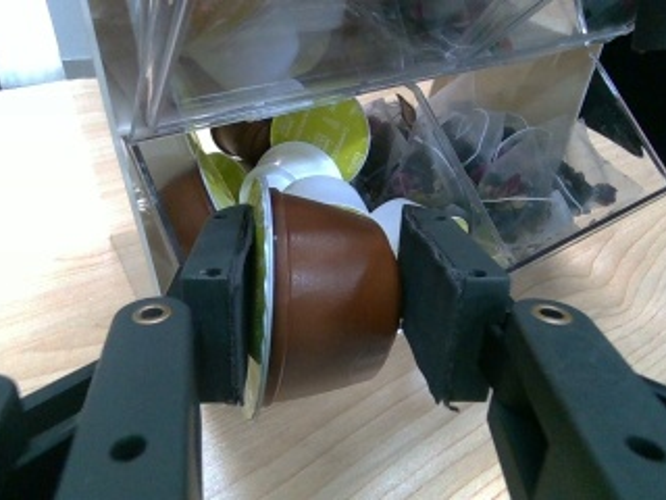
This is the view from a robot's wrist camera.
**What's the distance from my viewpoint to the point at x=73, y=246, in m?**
0.257 metres or so.

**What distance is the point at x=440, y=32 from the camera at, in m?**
Looks like 0.189 metres.

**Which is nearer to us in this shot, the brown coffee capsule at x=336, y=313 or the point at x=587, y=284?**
I'd say the brown coffee capsule at x=336, y=313.

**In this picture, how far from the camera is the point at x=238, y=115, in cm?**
Somewhere near 14.8 centimetres.

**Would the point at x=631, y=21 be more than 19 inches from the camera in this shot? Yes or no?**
no

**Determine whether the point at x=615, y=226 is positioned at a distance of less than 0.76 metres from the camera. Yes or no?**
yes

